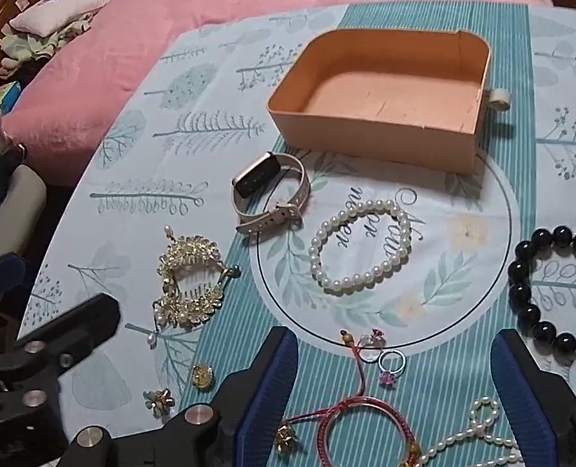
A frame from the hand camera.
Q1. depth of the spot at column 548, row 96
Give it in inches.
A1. 11.3 inches

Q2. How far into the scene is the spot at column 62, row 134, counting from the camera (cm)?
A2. 94.2 centimeters

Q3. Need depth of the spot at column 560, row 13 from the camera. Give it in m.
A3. 0.340 meters

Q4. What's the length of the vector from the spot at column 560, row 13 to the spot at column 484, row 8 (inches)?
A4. 3.8 inches

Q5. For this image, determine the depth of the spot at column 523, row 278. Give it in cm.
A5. 21.9 centimeters

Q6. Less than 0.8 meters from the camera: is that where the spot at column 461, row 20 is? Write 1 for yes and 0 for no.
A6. 1

